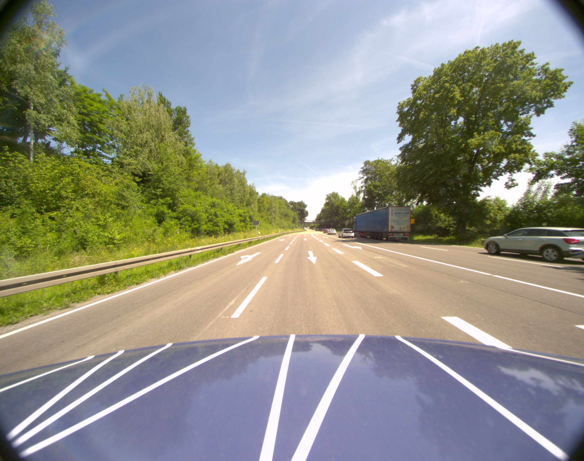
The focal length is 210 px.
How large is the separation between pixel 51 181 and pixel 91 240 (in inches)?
152

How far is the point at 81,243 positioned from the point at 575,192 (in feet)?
107

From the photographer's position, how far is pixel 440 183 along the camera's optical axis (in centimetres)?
1939

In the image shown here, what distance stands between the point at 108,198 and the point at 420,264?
1779cm

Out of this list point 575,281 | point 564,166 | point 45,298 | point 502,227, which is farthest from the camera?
point 502,227

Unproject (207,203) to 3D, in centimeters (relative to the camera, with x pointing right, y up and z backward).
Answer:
(-999, 340, -2403)

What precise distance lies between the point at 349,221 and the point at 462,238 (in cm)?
5444

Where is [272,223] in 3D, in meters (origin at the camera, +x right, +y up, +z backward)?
(-7.07, 3.10, -69.73)

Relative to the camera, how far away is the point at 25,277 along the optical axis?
21.2 ft

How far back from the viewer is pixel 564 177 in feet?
51.9

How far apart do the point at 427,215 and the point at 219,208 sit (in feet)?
98.6

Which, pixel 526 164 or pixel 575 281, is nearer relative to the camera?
pixel 575 281

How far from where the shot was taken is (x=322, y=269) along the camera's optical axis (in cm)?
855

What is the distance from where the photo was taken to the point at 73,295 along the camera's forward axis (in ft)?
16.5

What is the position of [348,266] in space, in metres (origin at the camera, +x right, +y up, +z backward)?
(2.39, -1.46, -8.80)

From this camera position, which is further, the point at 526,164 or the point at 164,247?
the point at 526,164

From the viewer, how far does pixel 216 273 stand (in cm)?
837

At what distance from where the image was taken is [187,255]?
9661 mm

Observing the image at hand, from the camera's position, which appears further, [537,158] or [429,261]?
[537,158]

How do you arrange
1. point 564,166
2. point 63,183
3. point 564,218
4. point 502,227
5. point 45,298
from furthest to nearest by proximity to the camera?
point 502,227 → point 564,218 → point 564,166 → point 63,183 → point 45,298

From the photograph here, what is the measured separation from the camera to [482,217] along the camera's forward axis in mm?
19264

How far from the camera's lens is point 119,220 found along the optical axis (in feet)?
48.5

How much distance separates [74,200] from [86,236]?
3.90m
